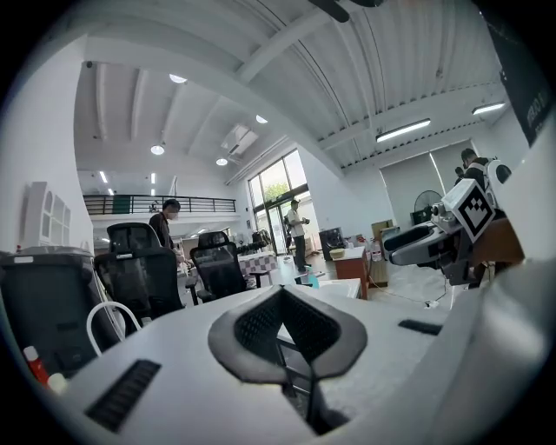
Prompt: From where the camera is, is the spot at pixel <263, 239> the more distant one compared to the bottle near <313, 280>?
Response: Yes

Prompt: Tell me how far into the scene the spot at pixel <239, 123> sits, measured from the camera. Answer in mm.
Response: 4333

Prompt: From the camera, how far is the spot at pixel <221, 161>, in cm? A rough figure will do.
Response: 562

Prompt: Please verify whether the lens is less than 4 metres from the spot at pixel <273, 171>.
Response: No

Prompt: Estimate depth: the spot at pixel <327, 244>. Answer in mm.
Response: 3762

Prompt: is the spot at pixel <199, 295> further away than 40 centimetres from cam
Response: Yes

